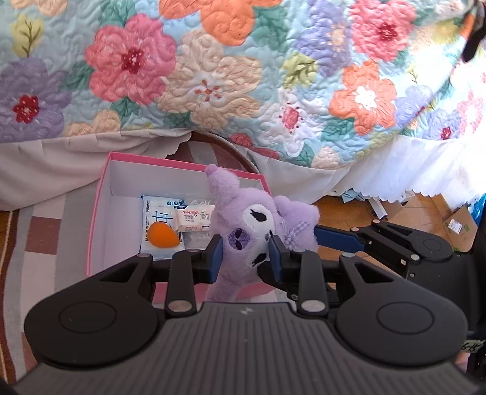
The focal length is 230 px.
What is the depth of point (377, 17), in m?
0.26
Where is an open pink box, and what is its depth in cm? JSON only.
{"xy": [100, 194], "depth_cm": 26.6}
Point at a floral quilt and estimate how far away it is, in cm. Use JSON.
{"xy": [212, 76], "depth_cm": 29.0}
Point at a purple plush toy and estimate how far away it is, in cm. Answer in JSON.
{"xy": [243, 213], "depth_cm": 15.7}
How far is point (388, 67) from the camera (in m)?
0.36
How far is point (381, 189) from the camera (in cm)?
61.1
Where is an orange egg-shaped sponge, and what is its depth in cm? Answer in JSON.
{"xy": [161, 236], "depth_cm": 32.3}
